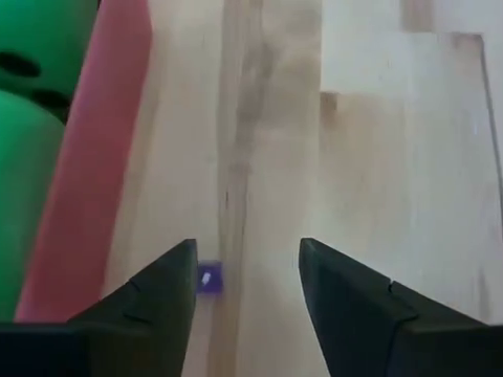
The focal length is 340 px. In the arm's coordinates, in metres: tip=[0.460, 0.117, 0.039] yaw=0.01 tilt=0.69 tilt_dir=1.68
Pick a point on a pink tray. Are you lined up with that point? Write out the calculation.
Pink tray: pixel (68, 258)
Where the gripper would land if lowered straight down: (250, 268)
Offset right in the image ≈ -0.062 m
Offset up in the image ≈ -0.002 m
Image right, in the arm's axes = (cos(yaw), sin(yaw)) = (cos(0.01), sin(0.01)) = (1.000, 0.010)
Image up, in the arm's axes = (-sin(yaw), cos(yaw)) = (-0.010, 1.000)
Move = offset right · image right + offset up · image up = -0.062 · (1.000, 0.010) + (-0.002) · (-0.010, 1.000) = (-0.062, -0.003) m
Target = tip + move = (0.460, 0.117) + (-0.062, -0.003) = (0.398, 0.114) m
Distance to move = √((-0.062)² + (-0.003)²) = 0.062 m
Lined up (within 0.02 m)? 0.062 ≥ 0.02, so no
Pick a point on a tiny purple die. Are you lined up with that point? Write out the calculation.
Tiny purple die: pixel (211, 282)
Where the gripper would land if lowered straight down: (250, 268)
Offset right in the image ≈ -0.017 m
Offset up in the image ≈ -0.008 m
Image right, in the arm's axes = (cos(yaw), sin(yaw)) = (cos(0.01), sin(0.01)) = (1.000, 0.010)
Image up, in the arm's axes = (-sin(yaw), cos(yaw)) = (-0.010, 1.000)
Move = offset right · image right + offset up · image up = -0.017 · (1.000, 0.010) + (-0.008) · (-0.010, 1.000) = (-0.017, -0.008) m
Target = tip + move = (0.460, 0.117) + (-0.017, -0.008) = (0.443, 0.109) m
Distance to move = √((-0.017)² + (-0.008)²) = 0.019 m
Lined up (within 0.02 m)? 0.019 < 0.02, so yes
